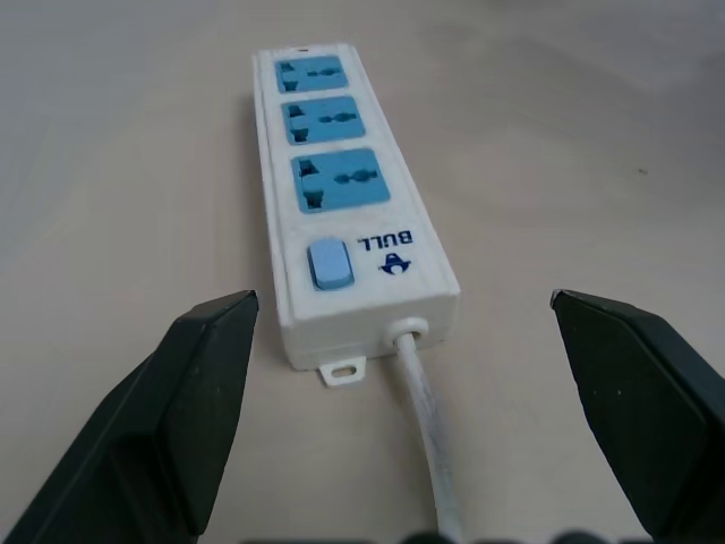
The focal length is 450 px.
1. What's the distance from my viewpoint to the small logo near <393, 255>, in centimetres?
14.4 cm
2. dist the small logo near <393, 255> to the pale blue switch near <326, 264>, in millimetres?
22 mm
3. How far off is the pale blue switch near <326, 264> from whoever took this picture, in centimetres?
13.9 cm
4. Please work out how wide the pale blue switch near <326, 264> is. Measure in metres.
0.013 m
